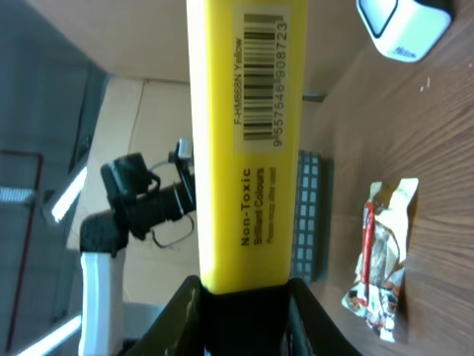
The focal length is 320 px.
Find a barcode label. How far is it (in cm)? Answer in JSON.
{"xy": [260, 21], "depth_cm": 6.7}
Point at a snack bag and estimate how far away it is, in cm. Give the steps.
Location: (369, 300)
Edges: (367, 323), (388, 183)
Span in the image = sqrt((388 - 367)^2 + (323 - 183)^2) = 142 px
Real span ≈ 21.0 cm
Distance from the camera = focal length * real span / span in the image = 320 * 21.0 / 142 = 47.3 cm
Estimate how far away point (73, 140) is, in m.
3.166
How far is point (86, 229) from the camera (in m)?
0.500
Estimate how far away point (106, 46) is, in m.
0.862
